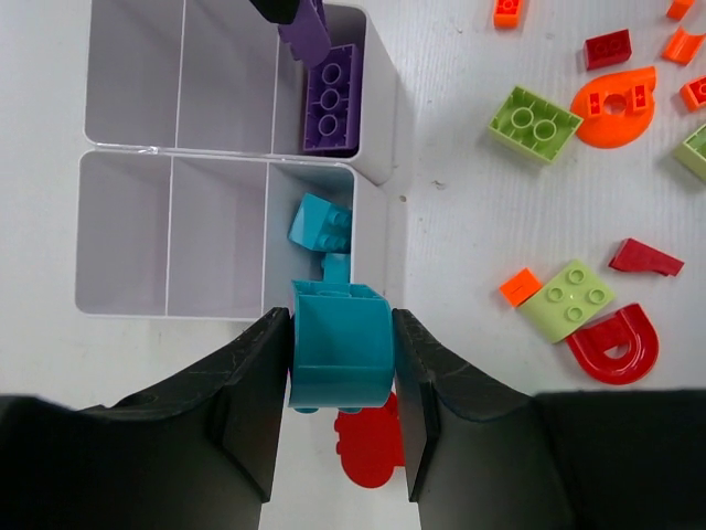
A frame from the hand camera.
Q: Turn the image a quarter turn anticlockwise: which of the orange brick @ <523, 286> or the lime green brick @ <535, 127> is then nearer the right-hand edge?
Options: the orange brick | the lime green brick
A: the orange brick
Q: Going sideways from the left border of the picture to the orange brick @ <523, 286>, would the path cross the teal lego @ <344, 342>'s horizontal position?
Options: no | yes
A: yes
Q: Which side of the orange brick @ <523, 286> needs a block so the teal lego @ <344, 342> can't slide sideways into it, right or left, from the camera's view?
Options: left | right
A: left
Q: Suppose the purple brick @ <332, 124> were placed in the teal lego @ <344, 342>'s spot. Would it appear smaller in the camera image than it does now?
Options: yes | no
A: no
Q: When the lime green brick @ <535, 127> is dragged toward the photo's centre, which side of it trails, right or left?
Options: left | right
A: right
